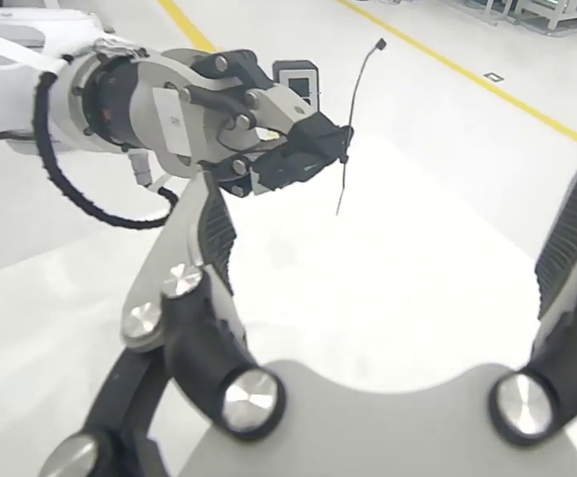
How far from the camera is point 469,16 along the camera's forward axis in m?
2.942

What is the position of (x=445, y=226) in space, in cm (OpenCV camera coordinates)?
(23.7, -1.5, 51.8)

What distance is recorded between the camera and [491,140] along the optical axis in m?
1.707

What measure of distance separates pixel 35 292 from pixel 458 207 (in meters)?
0.529

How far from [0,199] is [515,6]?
4.166 m

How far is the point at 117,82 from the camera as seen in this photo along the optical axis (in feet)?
0.754

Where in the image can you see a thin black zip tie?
[356,90]

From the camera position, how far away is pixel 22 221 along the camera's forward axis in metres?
1.529

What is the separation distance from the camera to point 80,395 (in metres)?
0.418

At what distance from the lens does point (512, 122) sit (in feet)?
5.928

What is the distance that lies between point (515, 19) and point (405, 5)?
46.64 inches

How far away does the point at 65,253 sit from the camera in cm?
51.7

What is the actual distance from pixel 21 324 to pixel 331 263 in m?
0.304

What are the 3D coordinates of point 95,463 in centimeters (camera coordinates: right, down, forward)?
(-2.8, 3.3, 7.8)

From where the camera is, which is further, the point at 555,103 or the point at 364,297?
the point at 555,103

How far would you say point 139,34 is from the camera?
2.444 metres

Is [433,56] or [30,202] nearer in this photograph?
[30,202]

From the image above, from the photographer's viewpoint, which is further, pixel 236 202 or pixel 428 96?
pixel 428 96
